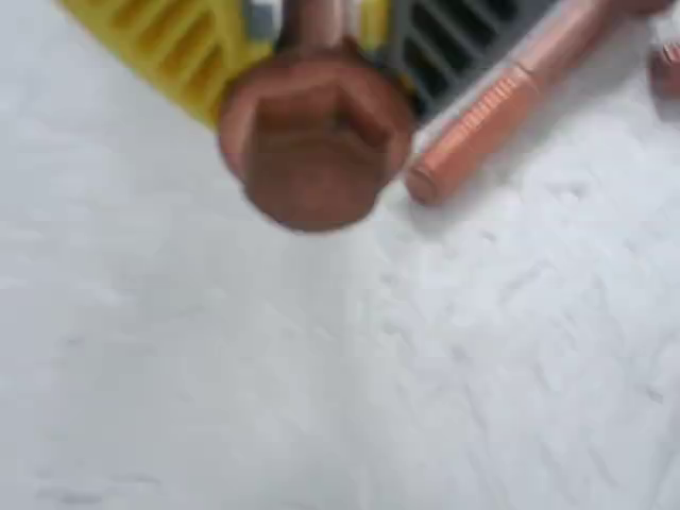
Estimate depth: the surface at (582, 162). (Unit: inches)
about 6.7 in
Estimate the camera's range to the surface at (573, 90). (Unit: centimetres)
about 16.2 cm
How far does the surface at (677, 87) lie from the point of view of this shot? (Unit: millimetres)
about 156 mm
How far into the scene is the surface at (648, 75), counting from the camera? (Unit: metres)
about 0.158 m
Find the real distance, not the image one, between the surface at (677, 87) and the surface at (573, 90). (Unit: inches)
about 1.3 in
